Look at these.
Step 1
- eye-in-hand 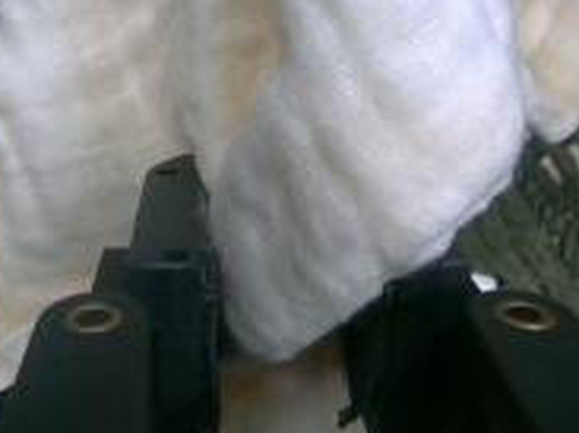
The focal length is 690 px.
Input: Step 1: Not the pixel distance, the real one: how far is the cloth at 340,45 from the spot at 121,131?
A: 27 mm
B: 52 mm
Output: B: 52 mm
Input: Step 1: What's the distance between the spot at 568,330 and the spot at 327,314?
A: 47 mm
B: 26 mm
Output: B: 26 mm
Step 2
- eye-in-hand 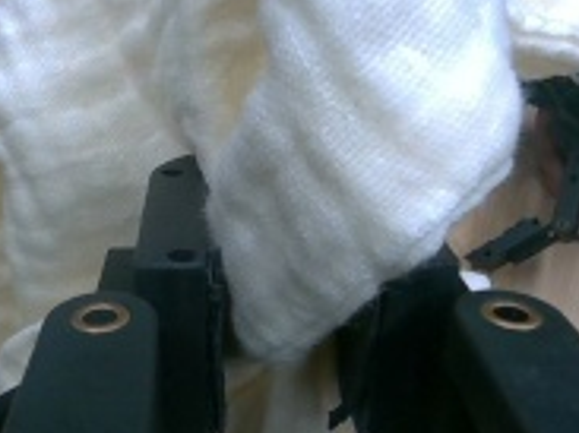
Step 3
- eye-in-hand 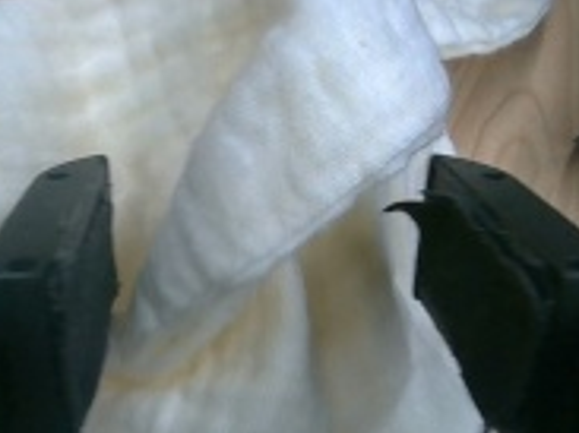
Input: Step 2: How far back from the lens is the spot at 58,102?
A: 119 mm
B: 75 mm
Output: A: 119 mm
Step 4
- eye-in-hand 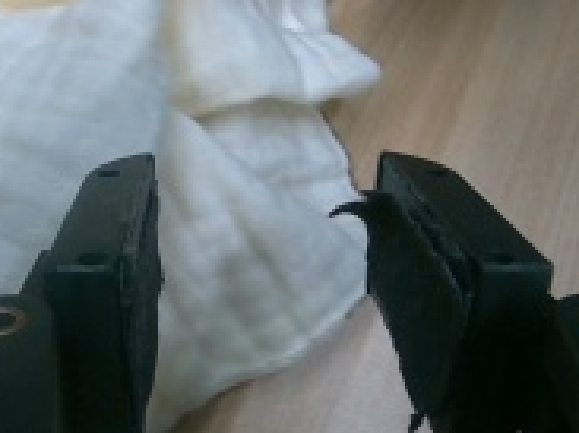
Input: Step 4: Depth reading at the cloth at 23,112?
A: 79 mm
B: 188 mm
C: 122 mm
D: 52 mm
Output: C: 122 mm
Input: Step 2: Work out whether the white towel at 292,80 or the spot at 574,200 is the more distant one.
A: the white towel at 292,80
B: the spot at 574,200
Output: B: the spot at 574,200
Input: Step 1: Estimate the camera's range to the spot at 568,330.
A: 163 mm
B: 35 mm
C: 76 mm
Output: C: 76 mm
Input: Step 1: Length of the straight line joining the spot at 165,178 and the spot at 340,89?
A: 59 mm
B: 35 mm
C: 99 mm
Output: B: 35 mm
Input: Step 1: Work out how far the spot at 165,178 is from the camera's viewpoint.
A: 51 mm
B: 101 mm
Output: B: 101 mm
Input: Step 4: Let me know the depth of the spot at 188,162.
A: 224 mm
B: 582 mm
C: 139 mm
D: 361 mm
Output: C: 139 mm
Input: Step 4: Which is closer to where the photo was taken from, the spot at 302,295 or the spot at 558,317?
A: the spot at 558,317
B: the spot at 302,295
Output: A: the spot at 558,317
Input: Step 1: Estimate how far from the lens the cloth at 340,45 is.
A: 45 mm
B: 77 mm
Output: B: 77 mm
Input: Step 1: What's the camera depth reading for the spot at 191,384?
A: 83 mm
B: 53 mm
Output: A: 83 mm
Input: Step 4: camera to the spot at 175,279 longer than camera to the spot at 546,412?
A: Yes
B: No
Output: A: Yes
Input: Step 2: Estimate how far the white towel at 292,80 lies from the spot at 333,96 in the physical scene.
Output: 5 mm
